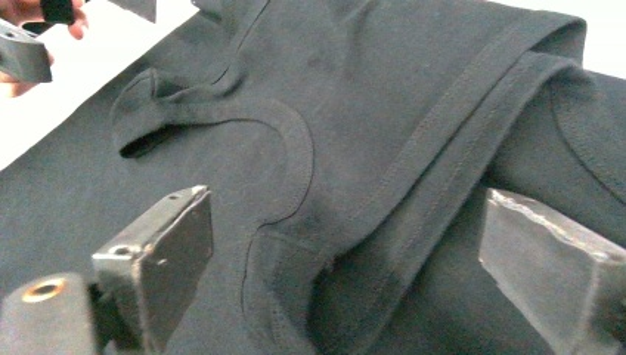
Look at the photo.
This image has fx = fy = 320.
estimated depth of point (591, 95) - 13 cm
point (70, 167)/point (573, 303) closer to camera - point (573, 303)
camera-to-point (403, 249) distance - 14 cm
